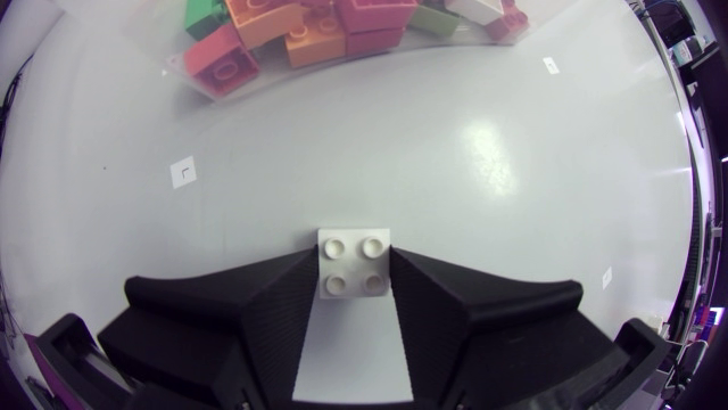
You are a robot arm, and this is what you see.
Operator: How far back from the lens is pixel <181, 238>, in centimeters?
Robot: Approx. 12.3 cm.
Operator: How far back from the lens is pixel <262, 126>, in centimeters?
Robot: Approx. 13.3 cm.
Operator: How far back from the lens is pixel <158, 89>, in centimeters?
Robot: Approx. 13.2 cm.
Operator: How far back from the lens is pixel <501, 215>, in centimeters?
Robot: Approx. 13.4 cm.
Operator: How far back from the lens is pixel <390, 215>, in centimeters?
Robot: Approx. 13.1 cm.
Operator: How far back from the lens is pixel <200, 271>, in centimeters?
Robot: Approx. 12.2 cm.
